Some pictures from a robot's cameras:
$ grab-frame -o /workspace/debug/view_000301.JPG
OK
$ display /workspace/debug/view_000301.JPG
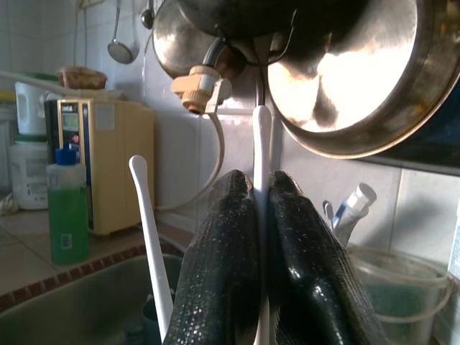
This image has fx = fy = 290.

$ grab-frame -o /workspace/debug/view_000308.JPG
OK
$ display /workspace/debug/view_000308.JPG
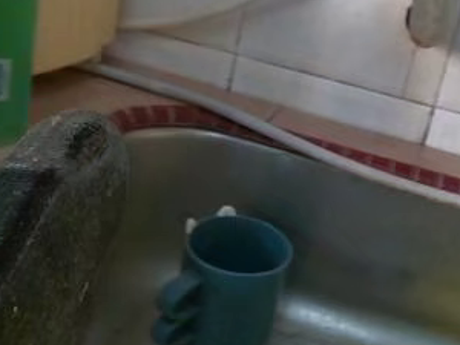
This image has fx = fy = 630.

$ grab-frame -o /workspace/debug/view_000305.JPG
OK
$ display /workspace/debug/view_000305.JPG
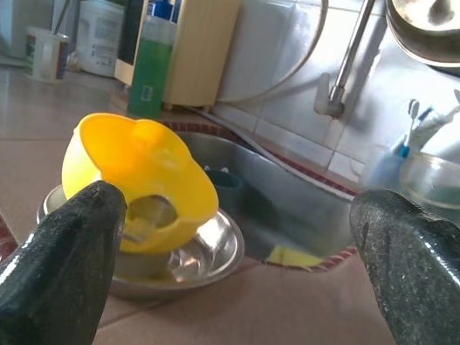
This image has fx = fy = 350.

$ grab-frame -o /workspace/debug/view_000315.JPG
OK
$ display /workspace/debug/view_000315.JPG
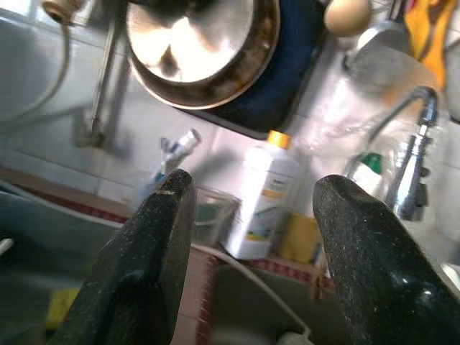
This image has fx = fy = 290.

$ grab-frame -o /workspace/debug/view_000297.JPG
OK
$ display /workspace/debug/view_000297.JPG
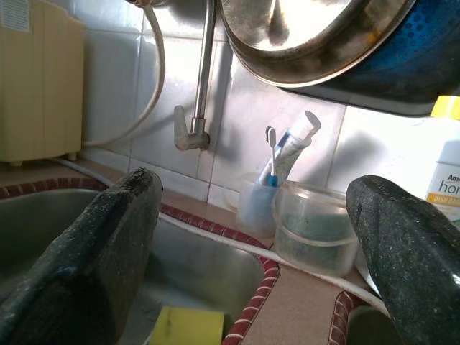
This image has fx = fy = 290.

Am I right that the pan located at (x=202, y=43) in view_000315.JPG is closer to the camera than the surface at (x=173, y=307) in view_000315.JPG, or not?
No
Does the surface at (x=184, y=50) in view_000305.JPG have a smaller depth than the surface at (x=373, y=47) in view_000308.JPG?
No
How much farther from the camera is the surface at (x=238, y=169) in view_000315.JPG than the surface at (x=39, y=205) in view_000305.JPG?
0.303 m
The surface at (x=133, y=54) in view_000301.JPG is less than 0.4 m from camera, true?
No
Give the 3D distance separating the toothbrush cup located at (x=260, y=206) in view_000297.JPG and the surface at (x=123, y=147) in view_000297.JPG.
0.338 m
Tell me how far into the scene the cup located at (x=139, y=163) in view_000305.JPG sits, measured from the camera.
0.274 m
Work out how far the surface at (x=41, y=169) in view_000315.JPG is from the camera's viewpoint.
0.568 m
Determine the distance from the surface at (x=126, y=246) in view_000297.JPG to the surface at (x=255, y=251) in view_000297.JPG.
0.331 m
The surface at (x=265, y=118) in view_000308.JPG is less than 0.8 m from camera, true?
Yes
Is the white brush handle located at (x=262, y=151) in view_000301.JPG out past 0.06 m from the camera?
Yes
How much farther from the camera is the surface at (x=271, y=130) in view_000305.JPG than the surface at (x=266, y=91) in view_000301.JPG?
0.264 m
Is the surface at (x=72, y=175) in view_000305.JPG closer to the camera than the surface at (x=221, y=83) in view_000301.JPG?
Yes
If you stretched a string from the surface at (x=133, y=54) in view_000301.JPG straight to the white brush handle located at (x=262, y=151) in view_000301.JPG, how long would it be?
0.751 m
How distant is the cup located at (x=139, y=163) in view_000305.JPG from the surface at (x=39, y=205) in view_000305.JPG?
0.092 m
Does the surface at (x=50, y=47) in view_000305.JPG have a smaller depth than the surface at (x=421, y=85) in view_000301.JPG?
No
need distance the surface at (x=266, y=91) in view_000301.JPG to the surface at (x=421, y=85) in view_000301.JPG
0.239 m
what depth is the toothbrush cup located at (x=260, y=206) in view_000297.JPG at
0.414 m
